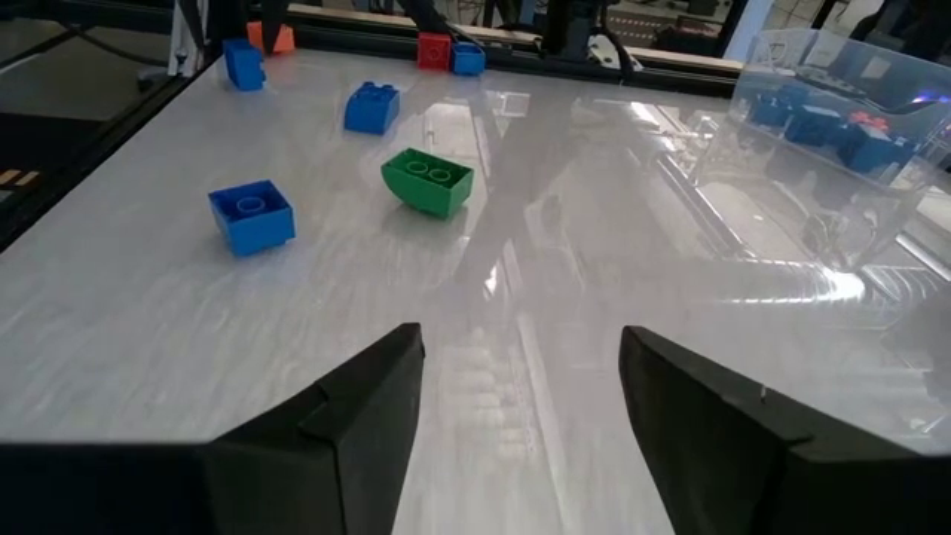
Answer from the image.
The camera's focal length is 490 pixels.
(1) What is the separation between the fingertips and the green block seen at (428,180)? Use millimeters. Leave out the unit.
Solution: 196
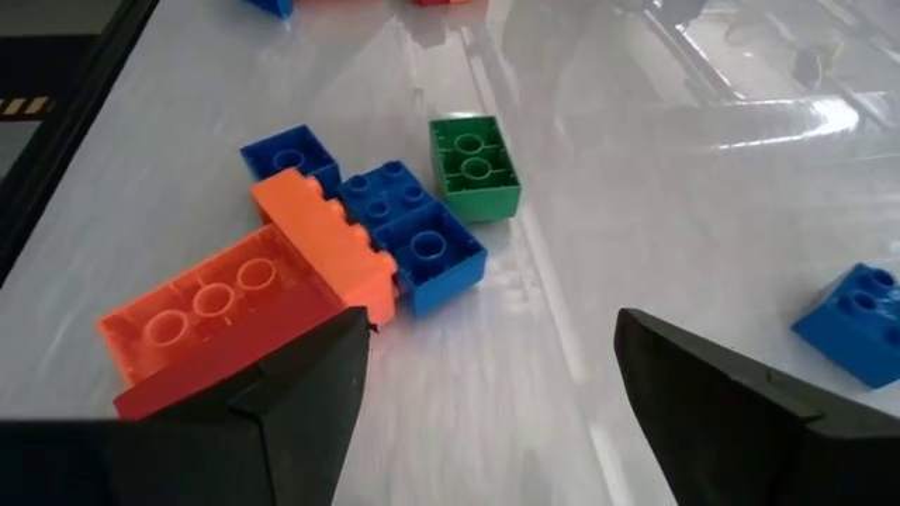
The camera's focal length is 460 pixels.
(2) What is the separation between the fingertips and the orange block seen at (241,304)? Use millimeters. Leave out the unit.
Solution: 93
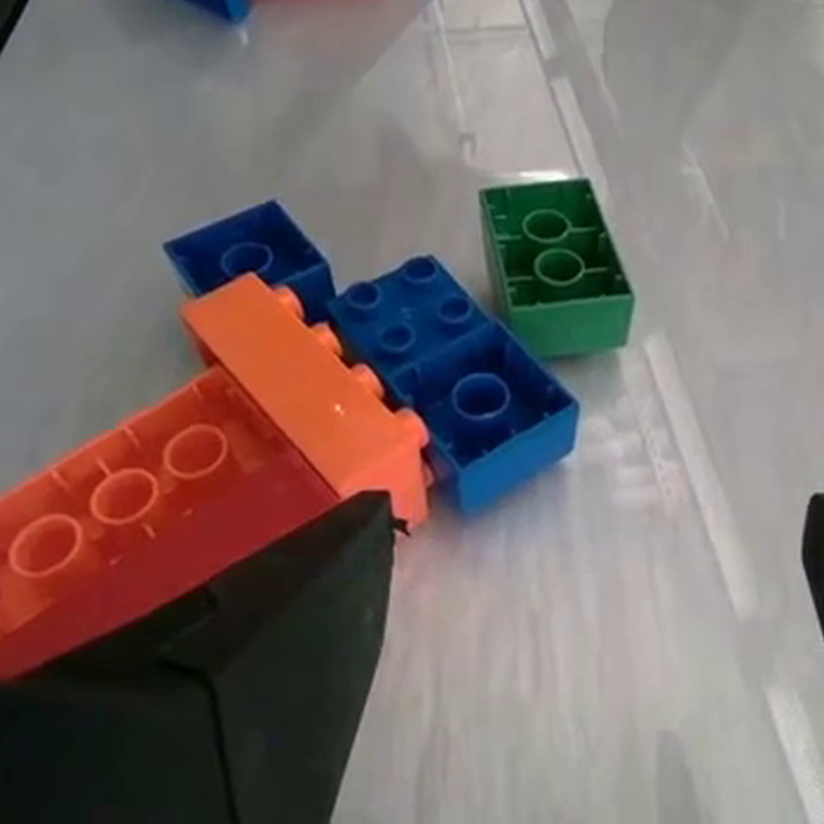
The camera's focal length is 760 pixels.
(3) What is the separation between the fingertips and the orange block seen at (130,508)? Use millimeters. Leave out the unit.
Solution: 100
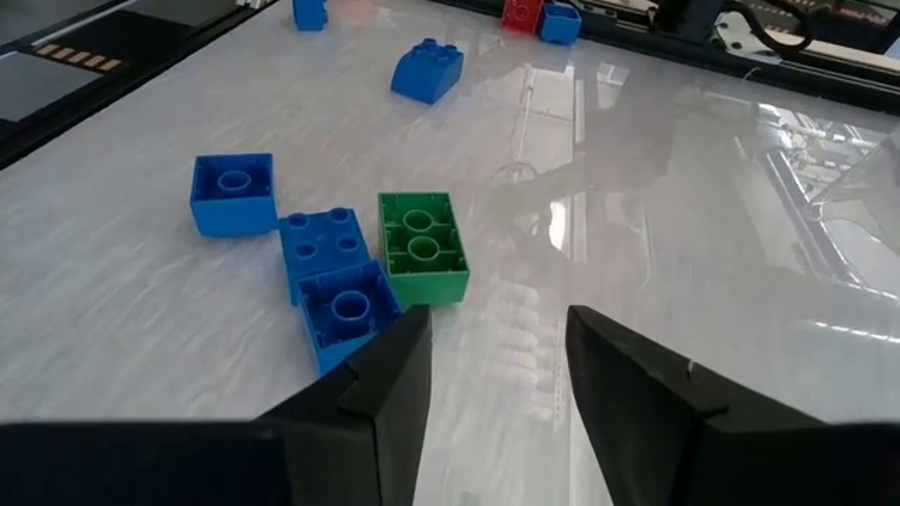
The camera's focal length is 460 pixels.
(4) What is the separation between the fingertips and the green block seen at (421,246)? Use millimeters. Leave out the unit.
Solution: 81
